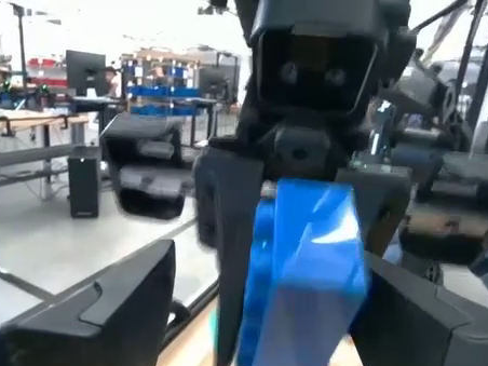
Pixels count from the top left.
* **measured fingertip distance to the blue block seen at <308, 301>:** 3 cm
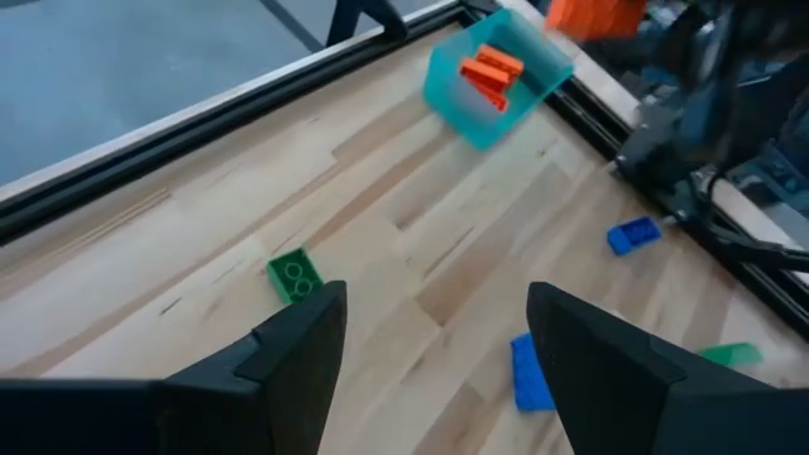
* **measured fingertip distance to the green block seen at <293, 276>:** 25 cm
